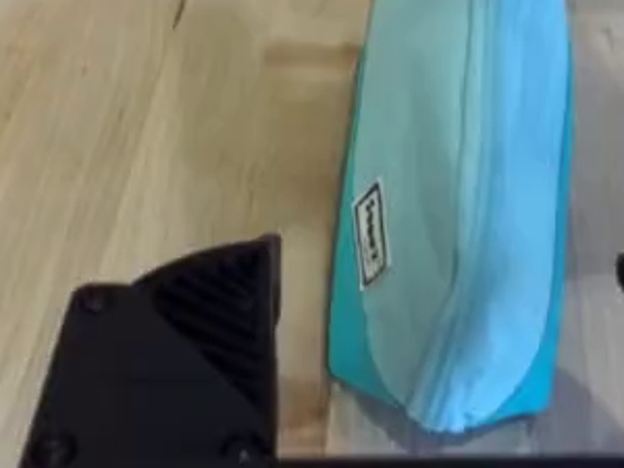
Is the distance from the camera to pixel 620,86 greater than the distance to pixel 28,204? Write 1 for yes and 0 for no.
1

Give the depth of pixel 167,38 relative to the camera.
about 35 cm

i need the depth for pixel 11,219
about 29 cm

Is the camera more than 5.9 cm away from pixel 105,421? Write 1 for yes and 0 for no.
1

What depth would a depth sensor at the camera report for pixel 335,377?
about 27 cm

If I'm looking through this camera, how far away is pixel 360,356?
about 27 cm

